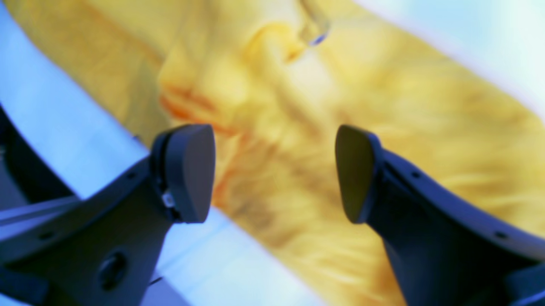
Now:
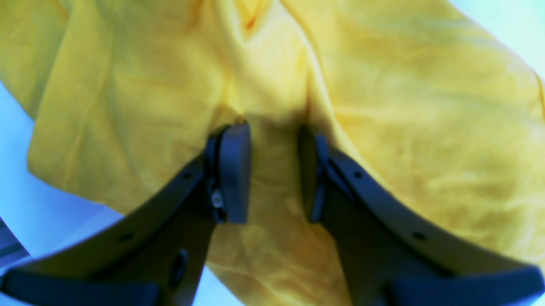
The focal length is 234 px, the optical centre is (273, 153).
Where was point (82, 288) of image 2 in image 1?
on the gripper
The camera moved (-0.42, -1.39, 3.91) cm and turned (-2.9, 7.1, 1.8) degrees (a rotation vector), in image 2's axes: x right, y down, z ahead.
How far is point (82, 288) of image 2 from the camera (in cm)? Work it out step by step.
Match in image 1: it moves with the camera, so can't triangulate
Depth by eye ≈ 4.2 cm
